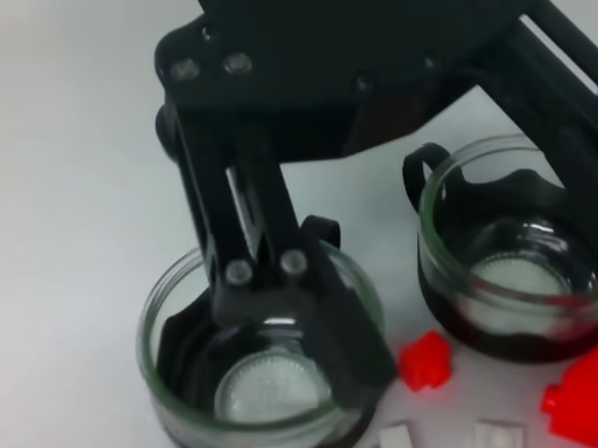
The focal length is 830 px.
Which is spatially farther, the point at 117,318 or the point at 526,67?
the point at 117,318

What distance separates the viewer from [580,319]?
25.3 cm

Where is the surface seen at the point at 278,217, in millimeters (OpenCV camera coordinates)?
(-4, -1, 174)

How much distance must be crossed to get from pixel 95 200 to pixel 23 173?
38 millimetres

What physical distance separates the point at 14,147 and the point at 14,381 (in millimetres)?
120

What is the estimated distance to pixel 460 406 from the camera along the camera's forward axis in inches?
10.83

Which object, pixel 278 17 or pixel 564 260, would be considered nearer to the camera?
pixel 278 17

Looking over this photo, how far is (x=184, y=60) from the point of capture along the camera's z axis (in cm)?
18.1

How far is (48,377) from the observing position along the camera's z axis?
0.293 meters

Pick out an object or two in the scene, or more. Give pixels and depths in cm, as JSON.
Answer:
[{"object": "red block", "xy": [589, 396], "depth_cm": 25.9}]

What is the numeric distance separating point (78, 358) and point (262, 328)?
6.8cm

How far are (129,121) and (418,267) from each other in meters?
0.160

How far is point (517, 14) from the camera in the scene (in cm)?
19.9

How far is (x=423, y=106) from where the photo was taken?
0.201 metres

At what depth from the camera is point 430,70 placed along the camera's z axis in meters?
0.190

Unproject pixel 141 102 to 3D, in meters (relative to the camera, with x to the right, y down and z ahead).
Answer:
(-0.073, -0.056, 0.386)

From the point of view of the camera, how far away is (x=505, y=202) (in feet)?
0.987

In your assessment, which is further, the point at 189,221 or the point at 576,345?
the point at 189,221
